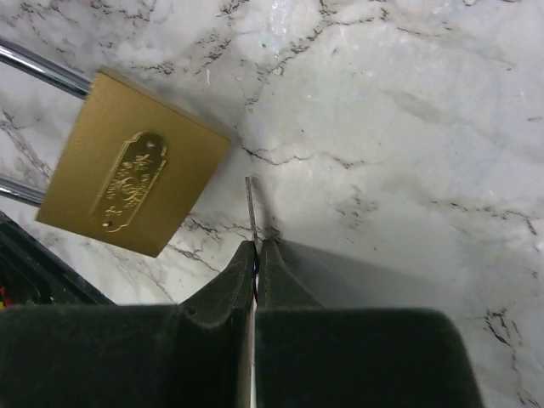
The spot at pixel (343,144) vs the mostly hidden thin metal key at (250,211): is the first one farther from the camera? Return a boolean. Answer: false
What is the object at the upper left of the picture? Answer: It is a brass-coloured padlock with a silver shackle.
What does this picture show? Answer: A dark gripper holds a thin metal piece near a brass-coloured padlock on a white marble-patterned surface.
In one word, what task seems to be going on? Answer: Unlocking
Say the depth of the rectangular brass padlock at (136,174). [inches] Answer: approximately 5.0 inches
